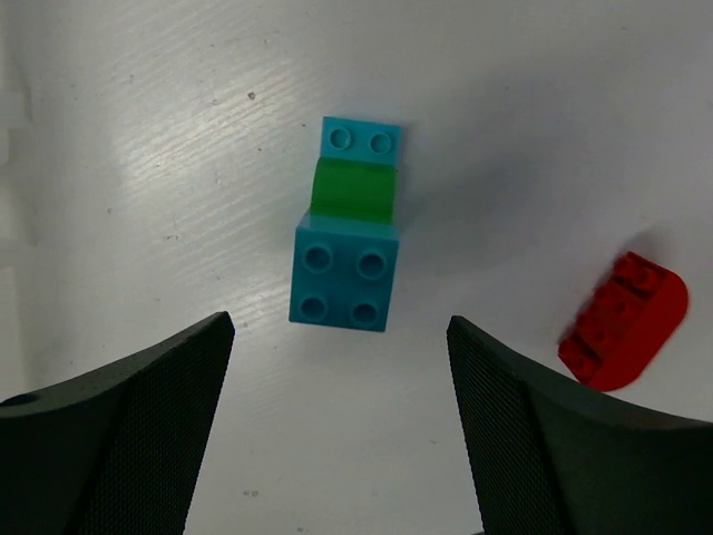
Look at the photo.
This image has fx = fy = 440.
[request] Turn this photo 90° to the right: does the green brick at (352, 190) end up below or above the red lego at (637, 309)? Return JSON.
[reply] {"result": "above"}
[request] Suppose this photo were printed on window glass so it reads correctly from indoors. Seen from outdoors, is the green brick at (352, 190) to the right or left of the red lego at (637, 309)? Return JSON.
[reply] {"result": "right"}
